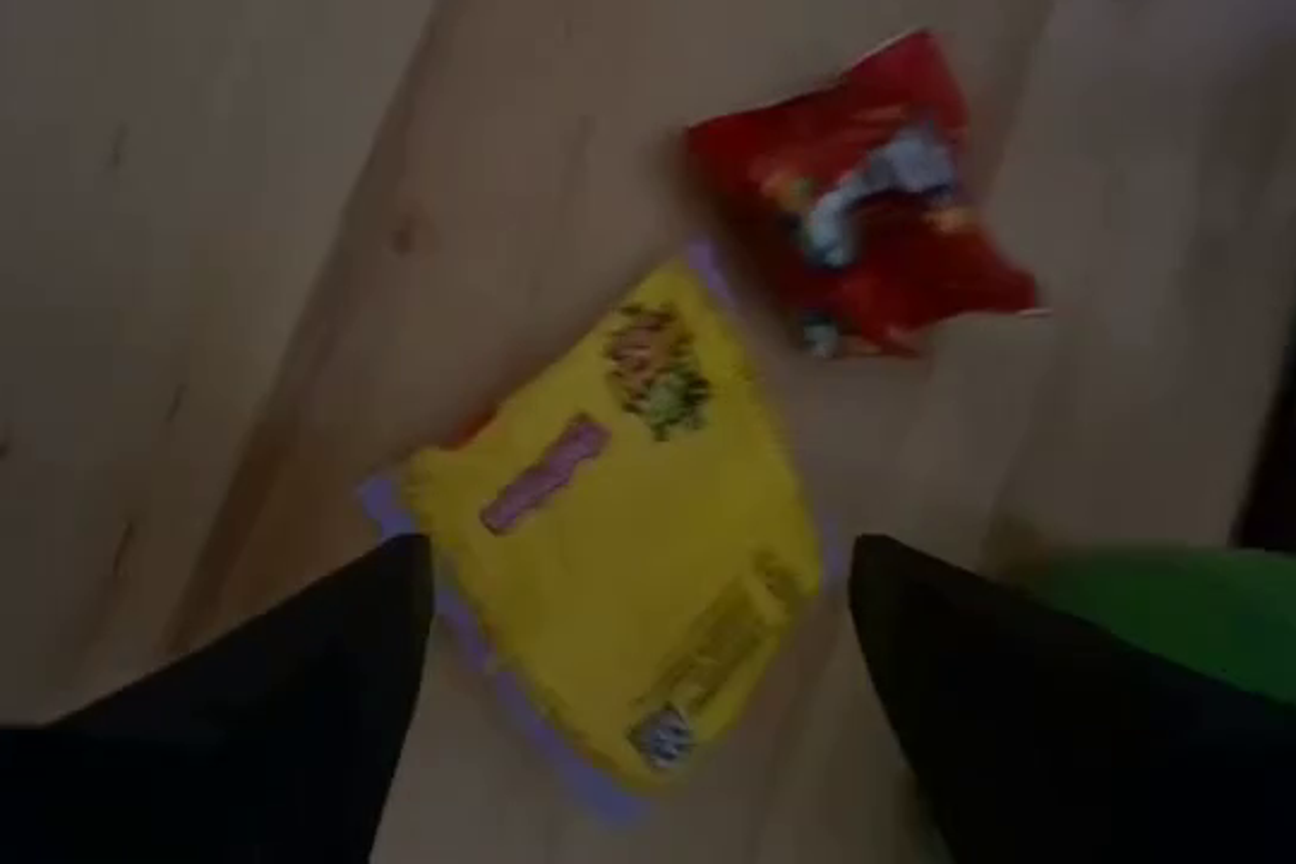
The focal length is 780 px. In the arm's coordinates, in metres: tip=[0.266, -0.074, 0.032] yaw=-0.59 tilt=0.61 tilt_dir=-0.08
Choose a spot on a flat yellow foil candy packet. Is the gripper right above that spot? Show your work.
Flat yellow foil candy packet: pixel (618, 570)
Going straight down, the gripper lands at: (576, 549)
Error right in the image ≈ 0.007 m
Error up in the image ≈ -0.004 m
Image right, in the arm's axes = (cos(yaw), sin(yaw)) = (cos(-0.59), sin(-0.59)) = (0.831, -0.556)
Image up, in the arm's axes = (-sin(yaw), cos(yaw)) = (0.556, 0.831)
Move = error right * image right + error up * image up = 0.007 * (0.831, -0.556) + (-0.004) * (0.556, 0.831) = (0.004, -0.007) m
Goal = tip + move = (0.266, -0.074) + (0.004, -0.007) = (0.270, -0.081) m
Length of the move = sqrt(0.004^2 + (-0.007)^2) = 0.008 m
Lined up (within 0.02 m)? 0.008 < 0.02, so yes
